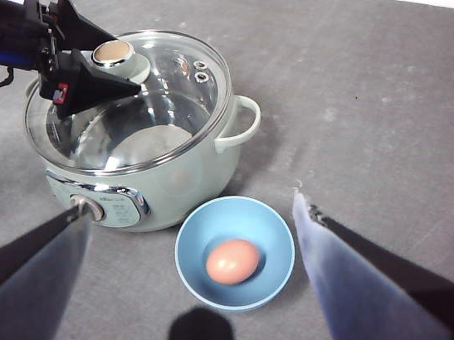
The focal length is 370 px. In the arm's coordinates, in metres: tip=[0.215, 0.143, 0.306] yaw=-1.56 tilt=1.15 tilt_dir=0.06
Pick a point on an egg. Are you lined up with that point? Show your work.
Egg: pixel (231, 260)
Where the gripper would land if lowered vertically: below the image
Gap right in the image ≈ 0.014 m
Gap up in the image ≈ 0.106 m
Image right, in the arm's axes = (cos(yaw), sin(yaw)) = (cos(-1.56), sin(-1.56)) = (0.011, -1.000)
Image up, in the arm's axes = (-sin(yaw), cos(yaw)) = (1.000, 0.011)
Move = gap right * image right + gap up * image up = 0.014 * (0.011, -1.000) + 0.106 * (1.000, 0.011) = (0.106, -0.013) m
Target = tip + move = (0.215, 0.143) + (0.106, -0.013) = (0.321, 0.130) m
Length of the move = sqrt(0.106^2 + (-0.013)^2) = 0.107 m
Lined up (within 0.02 m)? 0.107 >= 0.02, so no
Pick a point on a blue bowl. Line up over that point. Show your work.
Blue bowl: pixel (197, 232)
Where the gripper would land if lowered vertically: below the image
Gap right in the image ≈ -0.022 m
Gap up in the image ≈ 0.142 m
Image right, in the arm's axes = (cos(yaw), sin(yaw)) = (cos(-1.56), sin(-1.56)) = (0.011, -1.000)
Image up, in the arm's axes = (-sin(yaw), cos(yaw)) = (1.000, 0.011)
Move = gap right * image right + gap up * image up = -0.022 * (0.011, -1.000) + 0.142 * (1.000, 0.011) = (0.142, 0.024) m
Target = tip + move = (0.215, 0.143) + (0.142, 0.024) = (0.357, 0.167) m
Length of the move = sqrt(0.142^2 + 0.024^2) = 0.144 m
Lined up before the move (within 0.02 m)? 0.144 >= 0.02, so no
